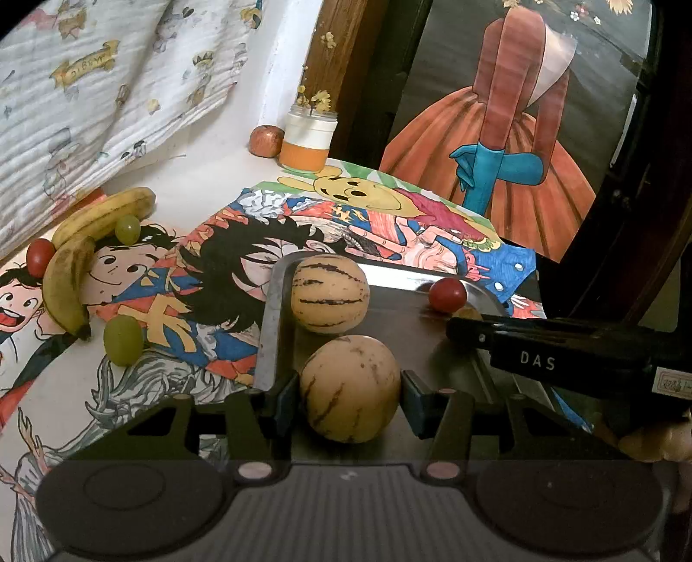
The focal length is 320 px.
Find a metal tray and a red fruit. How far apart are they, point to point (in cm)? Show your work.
Metal tray: at (400, 317), depth ≈ 25.1 cm
Red fruit: at (448, 295), depth ≈ 25.6 cm
Difference across the image ≈ 4.5 cm
Depth difference = 25.6 − 25.1 = 0.5 cm
Distance = √(difference across the image² + depth difference²) = √(4.5² + 0.5²) = 4.5 cm
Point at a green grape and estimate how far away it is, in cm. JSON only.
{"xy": [123, 340], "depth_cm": 14.1}
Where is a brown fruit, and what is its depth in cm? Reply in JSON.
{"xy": [267, 137], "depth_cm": 48.9}
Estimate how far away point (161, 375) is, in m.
0.150
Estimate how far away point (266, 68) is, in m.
0.469
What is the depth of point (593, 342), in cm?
11.8
